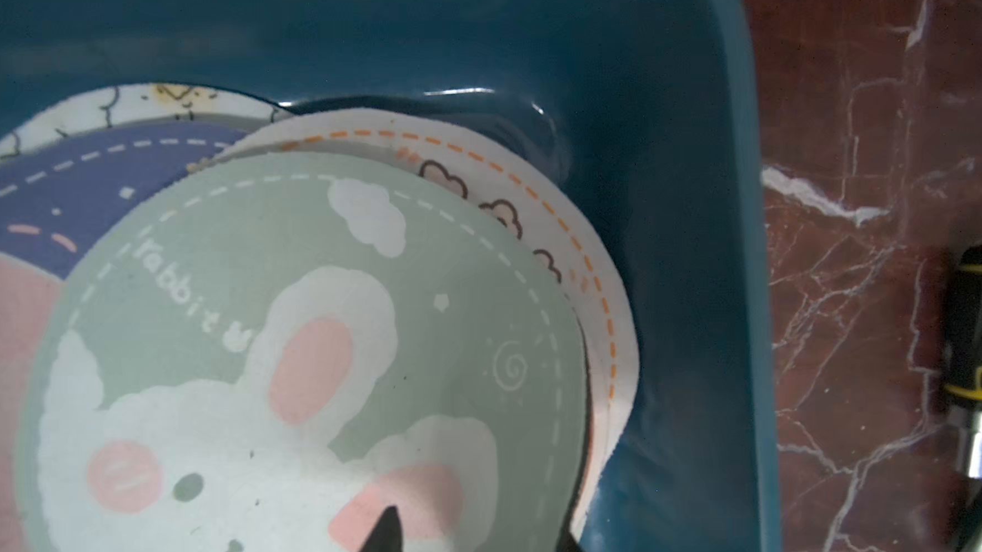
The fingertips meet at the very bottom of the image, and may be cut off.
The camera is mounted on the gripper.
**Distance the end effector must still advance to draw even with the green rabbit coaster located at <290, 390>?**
1.3 inches.

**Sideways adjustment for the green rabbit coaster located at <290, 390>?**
2.2 inches to the left.

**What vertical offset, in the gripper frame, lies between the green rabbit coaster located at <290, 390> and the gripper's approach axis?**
0.6 inches up.

